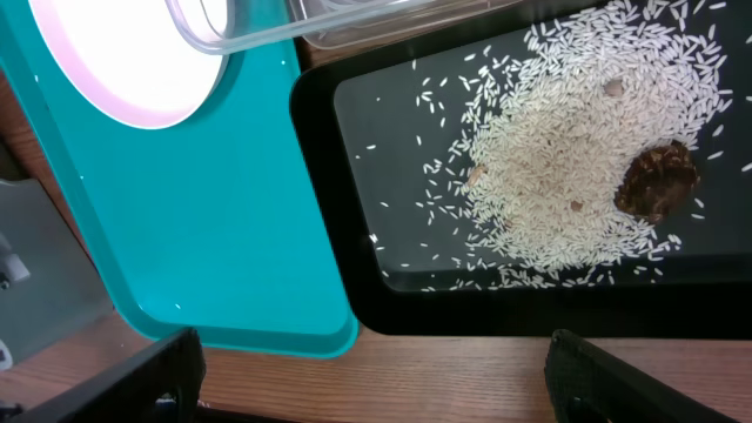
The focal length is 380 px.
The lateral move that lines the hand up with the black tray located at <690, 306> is 19 centimetres to the right.
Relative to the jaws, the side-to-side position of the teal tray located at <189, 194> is 17 centimetres to the left.
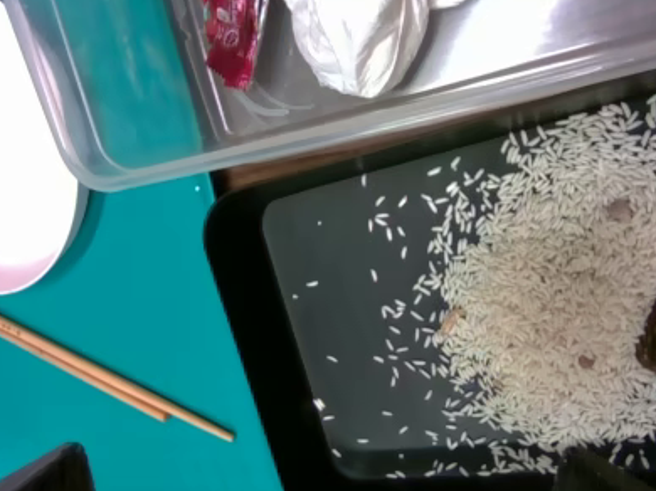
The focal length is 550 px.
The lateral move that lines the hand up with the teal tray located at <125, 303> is 12 centimetres to the left.
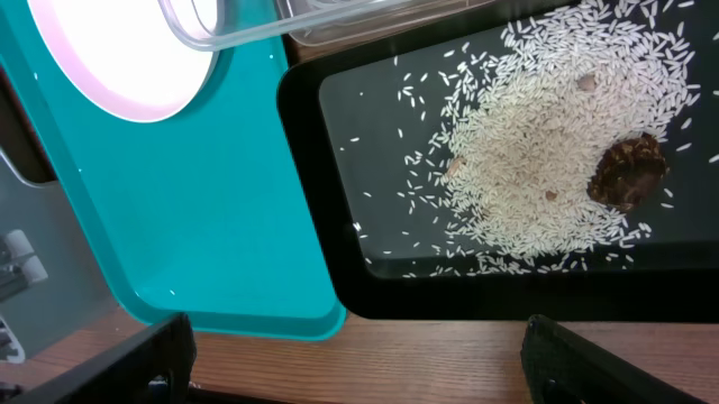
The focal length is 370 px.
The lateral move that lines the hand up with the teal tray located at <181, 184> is 17 centimetres to the left.
